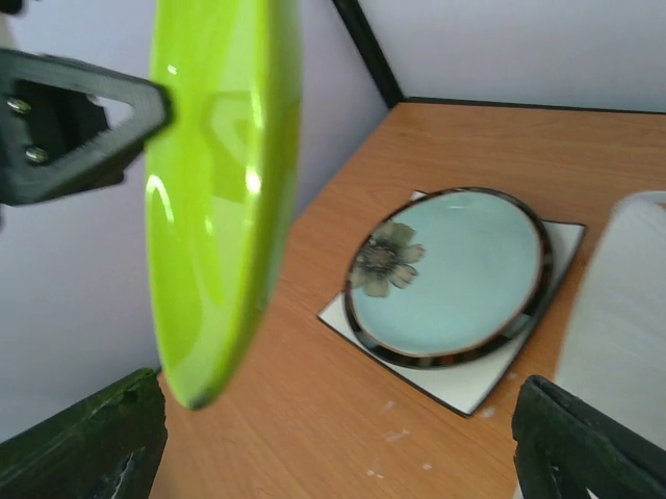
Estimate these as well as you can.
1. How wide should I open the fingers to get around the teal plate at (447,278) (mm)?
213 millimetres
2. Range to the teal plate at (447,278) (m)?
0.428 metres
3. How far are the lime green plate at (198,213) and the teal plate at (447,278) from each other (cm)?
31.8 centimetres
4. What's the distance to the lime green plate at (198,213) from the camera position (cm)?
16.7 centimetres
